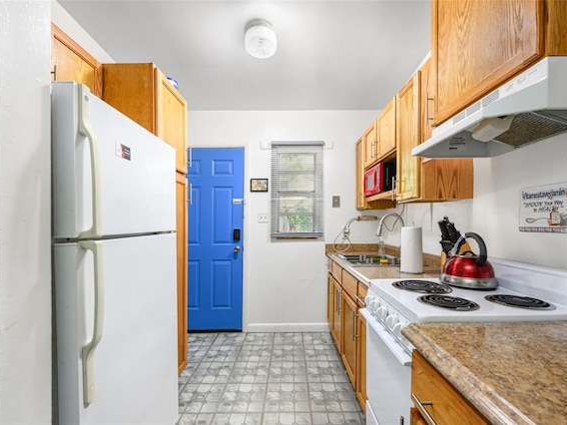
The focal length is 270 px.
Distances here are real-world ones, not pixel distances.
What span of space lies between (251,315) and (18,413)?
2533mm

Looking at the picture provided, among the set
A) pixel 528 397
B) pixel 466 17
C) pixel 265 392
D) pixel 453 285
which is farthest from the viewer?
pixel 265 392

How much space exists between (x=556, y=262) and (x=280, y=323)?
99.1 inches

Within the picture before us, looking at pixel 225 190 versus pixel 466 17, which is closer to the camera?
pixel 466 17

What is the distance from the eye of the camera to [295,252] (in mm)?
3099

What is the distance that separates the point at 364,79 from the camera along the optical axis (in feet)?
8.06

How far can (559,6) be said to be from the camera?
720mm

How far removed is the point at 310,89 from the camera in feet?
8.66

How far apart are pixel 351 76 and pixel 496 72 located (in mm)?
1706

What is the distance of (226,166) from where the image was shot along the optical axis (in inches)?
122

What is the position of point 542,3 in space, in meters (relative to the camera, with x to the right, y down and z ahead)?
(0.70, -0.57, 0.73)

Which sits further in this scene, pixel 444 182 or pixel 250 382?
pixel 250 382

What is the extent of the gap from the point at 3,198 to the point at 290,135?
9.01 feet

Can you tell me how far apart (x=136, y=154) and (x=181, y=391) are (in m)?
1.79

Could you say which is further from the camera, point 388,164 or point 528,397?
point 388,164

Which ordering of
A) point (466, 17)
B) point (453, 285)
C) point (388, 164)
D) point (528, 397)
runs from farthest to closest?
point (388, 164)
point (453, 285)
point (466, 17)
point (528, 397)

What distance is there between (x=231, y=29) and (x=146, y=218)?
4.78ft

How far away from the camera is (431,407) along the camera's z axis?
716 millimetres

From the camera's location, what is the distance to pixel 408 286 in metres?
1.29

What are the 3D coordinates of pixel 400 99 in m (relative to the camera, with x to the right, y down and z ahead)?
(0.83, -0.80, 1.91)

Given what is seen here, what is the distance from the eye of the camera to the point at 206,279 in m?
3.06

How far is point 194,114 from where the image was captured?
3.11 meters

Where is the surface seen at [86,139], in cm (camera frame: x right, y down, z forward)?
(-59, -22, 80)
